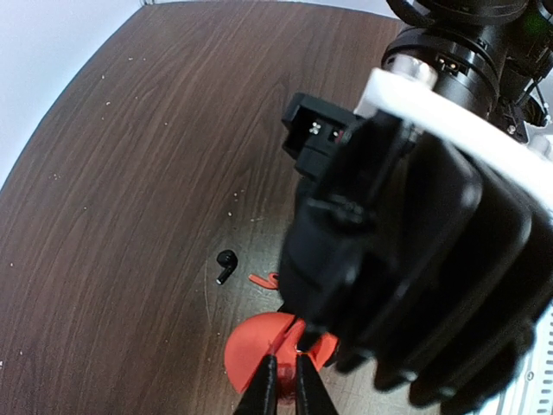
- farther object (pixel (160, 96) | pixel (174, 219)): pixel (160, 96)
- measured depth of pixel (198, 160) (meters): 0.318
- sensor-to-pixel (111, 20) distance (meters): 0.479
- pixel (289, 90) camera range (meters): 0.354
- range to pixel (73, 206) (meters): 0.305
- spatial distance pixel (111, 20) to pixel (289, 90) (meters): 0.505
